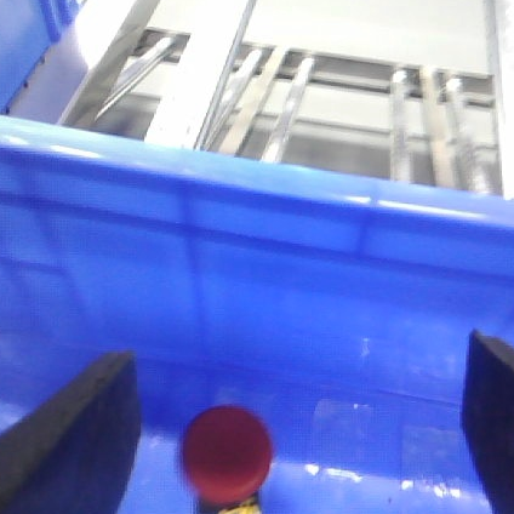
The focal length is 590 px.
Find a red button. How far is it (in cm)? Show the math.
Position in the image: (226, 447)
Edge pixels: (217, 406), (236, 501)
Span in the image = √((236 - 217)² + (501 - 406)²) = 97 px
Physical span ≈ 3.8 cm
Distance from the camera = focal length · physical span / span in the image = 590 · 3.8 / 97 = 23.1 cm
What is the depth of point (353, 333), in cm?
27.4
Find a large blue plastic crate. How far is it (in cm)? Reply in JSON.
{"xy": [304, 296], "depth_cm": 25.7}
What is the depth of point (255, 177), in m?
0.220
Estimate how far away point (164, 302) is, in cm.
27.9
